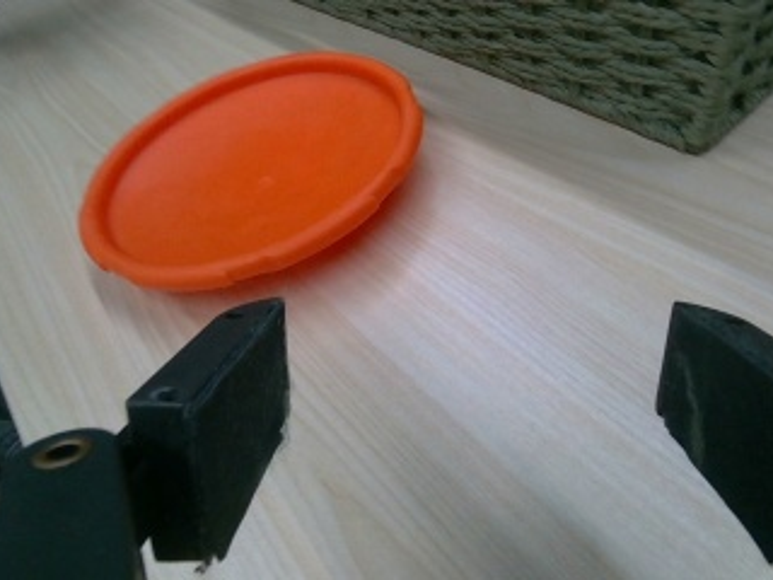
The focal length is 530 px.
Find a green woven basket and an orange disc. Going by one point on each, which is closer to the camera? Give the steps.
Green woven basket: pixel (665, 66), depth ≈ 19.2 cm
Orange disc: pixel (262, 165), depth ≈ 24.2 cm
Comparison: 19.2 < 24.2
Closer to the camera: green woven basket
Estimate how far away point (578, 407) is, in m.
0.152
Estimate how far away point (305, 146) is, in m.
0.242
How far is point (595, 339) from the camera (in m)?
0.164
